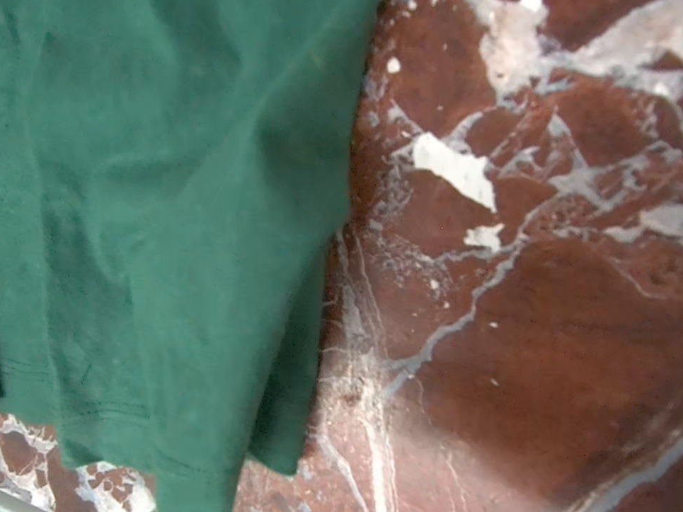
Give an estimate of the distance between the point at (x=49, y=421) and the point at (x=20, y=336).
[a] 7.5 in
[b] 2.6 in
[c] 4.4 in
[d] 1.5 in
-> d
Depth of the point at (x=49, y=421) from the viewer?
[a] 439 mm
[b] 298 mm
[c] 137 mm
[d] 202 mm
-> d
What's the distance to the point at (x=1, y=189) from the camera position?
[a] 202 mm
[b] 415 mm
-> a
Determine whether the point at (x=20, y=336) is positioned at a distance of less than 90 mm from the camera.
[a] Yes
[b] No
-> b
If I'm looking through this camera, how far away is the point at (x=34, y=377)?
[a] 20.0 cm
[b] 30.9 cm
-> a
